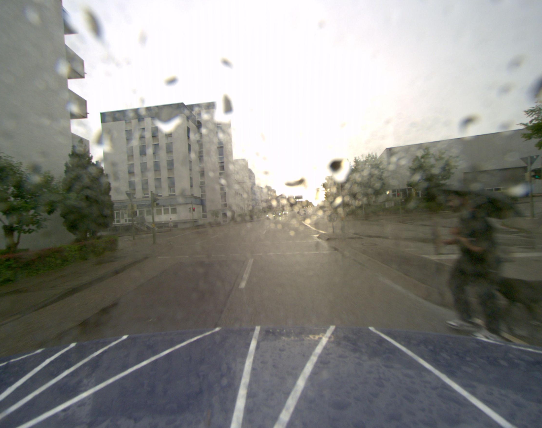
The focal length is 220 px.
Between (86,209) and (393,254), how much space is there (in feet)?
41.1

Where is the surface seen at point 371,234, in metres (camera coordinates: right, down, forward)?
(6.22, 1.29, 14.22)

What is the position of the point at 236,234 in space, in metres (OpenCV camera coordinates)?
(-2.69, 1.63, 16.91)

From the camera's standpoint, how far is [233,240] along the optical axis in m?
13.6

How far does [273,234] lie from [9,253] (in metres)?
13.4

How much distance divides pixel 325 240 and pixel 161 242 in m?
10.1

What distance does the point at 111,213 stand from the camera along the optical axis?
9838 mm

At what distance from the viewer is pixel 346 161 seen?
39.3 m

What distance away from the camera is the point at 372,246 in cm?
992

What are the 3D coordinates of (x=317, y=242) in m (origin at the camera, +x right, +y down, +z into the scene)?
(2.39, 1.51, 11.77)

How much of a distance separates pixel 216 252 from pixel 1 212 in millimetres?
6964

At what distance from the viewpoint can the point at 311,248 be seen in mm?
9989

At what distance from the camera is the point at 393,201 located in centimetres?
3913

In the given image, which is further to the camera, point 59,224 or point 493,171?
point 493,171

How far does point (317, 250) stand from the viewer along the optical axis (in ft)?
31.3

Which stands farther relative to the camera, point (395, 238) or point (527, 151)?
point (527, 151)

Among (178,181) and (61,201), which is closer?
(61,201)

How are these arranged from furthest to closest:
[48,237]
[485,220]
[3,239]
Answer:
1. [48,237]
2. [3,239]
3. [485,220]

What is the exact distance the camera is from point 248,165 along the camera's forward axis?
68916 mm

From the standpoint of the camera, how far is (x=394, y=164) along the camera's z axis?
43.1m

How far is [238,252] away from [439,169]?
117 feet

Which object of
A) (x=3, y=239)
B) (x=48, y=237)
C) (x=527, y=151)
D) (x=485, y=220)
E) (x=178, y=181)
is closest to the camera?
(x=485, y=220)

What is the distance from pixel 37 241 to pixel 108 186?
4.15 meters
